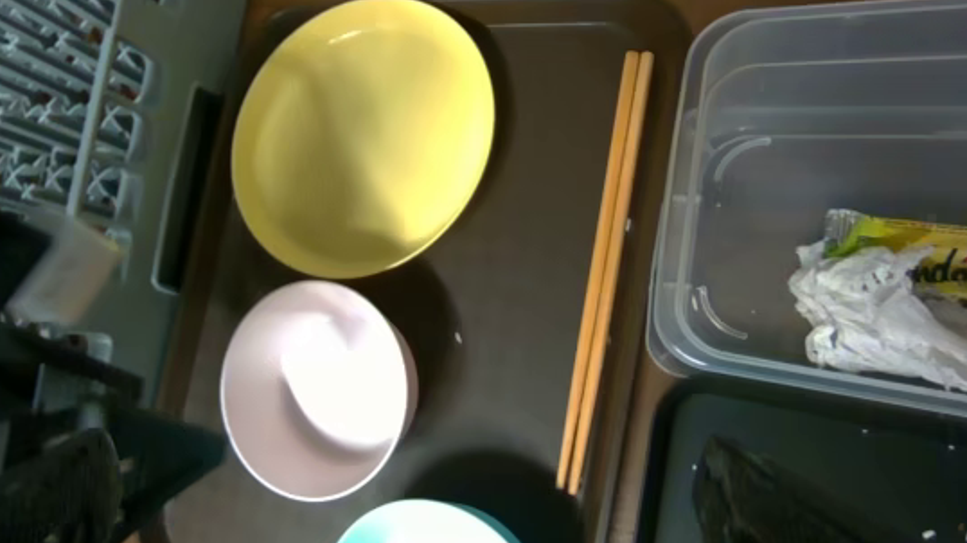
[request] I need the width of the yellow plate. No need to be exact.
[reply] Approximately 7 in.
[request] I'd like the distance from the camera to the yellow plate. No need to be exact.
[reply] Approximately 15 in.
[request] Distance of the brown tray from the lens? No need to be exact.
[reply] Approximately 13 in.
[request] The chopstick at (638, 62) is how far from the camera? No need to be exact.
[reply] Approximately 13 in.
